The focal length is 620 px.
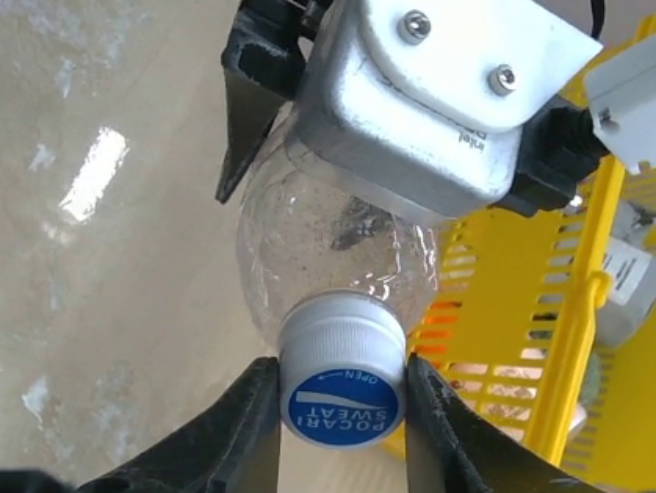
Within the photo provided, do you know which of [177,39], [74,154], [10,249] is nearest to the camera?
[10,249]

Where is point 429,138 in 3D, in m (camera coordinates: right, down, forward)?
(0.019, -0.020, 0.115)

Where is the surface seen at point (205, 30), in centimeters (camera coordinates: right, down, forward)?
(-10.0, -17.6, 52.3)

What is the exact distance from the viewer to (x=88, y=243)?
0.441 meters

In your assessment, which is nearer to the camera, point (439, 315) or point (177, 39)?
point (177, 39)

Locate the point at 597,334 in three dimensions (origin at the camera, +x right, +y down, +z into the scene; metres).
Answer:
(0.277, 0.090, 0.617)

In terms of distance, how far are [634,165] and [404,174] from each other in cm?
4.6

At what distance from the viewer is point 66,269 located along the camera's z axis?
0.429 m

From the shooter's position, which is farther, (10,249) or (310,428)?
(10,249)

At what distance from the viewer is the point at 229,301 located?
0.507 metres

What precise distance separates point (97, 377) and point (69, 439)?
0.045 meters

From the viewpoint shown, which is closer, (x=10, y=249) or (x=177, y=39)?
(x=10, y=249)

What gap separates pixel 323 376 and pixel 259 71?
0.084 meters

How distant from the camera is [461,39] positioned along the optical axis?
0.382ft

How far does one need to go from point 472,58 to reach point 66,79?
39.9 centimetres

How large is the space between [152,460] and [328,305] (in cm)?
6.7

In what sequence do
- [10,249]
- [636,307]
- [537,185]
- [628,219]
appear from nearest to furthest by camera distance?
[537,185] → [10,249] → [636,307] → [628,219]

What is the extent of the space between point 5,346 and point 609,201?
432 mm

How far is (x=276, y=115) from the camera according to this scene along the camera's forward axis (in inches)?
8.18

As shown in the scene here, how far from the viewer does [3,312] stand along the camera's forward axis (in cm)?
40.1

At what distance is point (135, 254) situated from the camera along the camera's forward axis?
46.2 cm

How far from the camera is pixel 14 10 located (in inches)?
16.91

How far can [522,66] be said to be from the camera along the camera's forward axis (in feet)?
0.394
